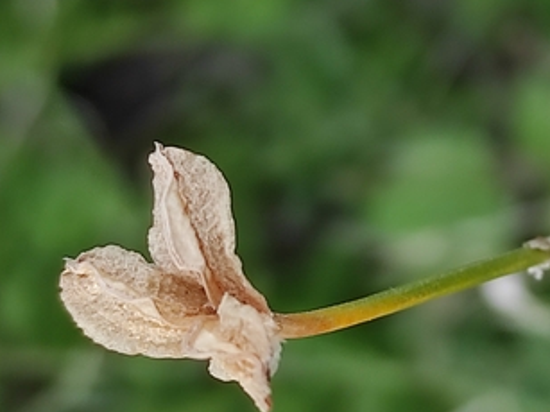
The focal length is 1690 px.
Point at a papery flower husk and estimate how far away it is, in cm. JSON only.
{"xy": [181, 285], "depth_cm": 7.4}
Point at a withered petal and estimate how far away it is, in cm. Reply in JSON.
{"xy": [197, 226], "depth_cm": 7.4}
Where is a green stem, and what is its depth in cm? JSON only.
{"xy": [409, 294], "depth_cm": 7.6}
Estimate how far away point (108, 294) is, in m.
0.07
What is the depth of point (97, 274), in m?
0.07
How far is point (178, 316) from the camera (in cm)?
7.4
